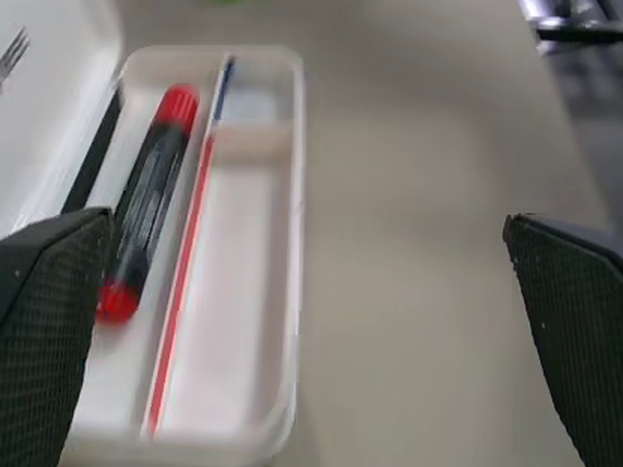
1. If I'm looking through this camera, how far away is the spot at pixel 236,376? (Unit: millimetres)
about 161 millimetres
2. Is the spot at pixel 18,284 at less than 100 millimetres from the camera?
yes
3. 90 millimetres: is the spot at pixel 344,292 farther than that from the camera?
yes
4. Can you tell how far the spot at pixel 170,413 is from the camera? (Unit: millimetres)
about 153 millimetres
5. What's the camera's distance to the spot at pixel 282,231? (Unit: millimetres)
about 196 millimetres
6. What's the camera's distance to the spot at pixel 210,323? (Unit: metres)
about 0.172 metres
